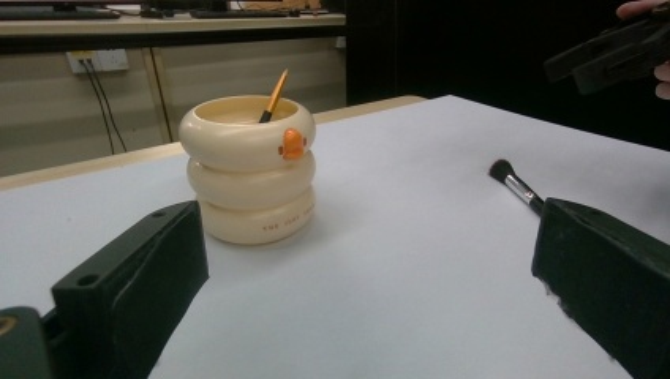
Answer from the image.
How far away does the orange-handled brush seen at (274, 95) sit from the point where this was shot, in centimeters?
about 29.0 cm

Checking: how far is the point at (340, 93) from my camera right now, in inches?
about 76.6 in

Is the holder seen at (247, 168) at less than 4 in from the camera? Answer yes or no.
no

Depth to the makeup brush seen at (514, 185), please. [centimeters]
about 35.8 cm

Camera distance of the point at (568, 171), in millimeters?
about 408 mm

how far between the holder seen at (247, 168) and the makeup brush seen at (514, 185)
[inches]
about 10.9 in

